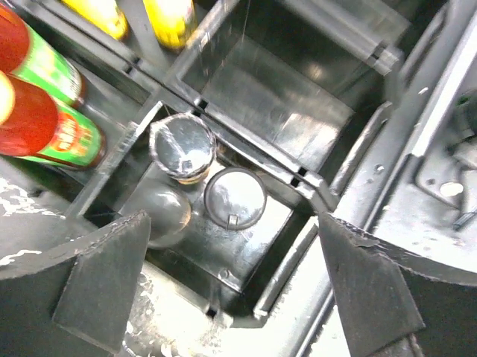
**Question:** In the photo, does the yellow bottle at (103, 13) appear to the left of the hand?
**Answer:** yes

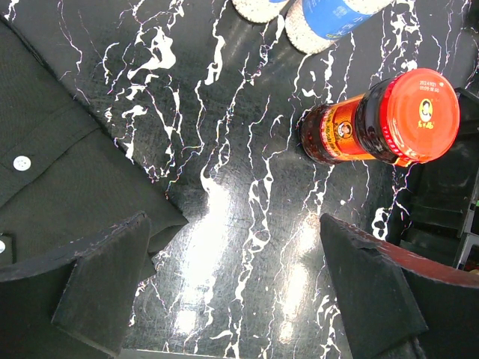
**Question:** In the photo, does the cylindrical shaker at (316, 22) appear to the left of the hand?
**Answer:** no

